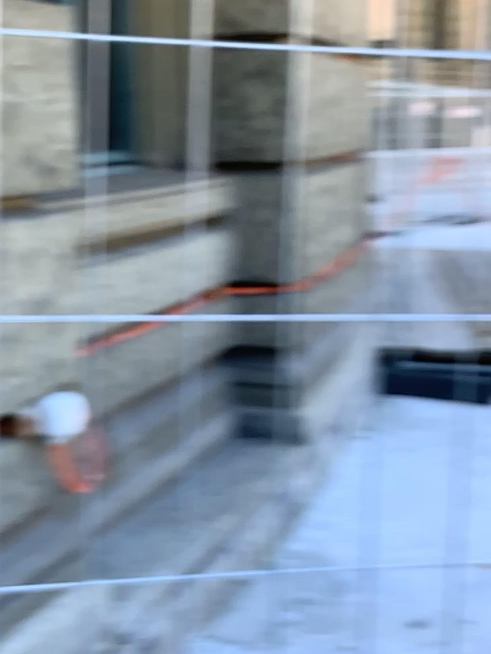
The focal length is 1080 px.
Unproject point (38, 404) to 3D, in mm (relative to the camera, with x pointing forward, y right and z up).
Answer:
(2666, -513, -192)

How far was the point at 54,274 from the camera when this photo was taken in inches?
115

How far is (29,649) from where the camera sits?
2.61m

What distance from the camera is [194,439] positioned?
4142mm

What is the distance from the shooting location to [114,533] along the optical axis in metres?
3.33

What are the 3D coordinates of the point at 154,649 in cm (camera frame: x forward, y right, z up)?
(316, -27, -93)

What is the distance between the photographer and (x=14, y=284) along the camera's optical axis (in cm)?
254

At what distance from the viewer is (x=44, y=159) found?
2.59 metres

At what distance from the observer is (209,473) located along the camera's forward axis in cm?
403

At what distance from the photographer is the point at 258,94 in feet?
14.8

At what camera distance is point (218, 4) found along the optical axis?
4.32 metres
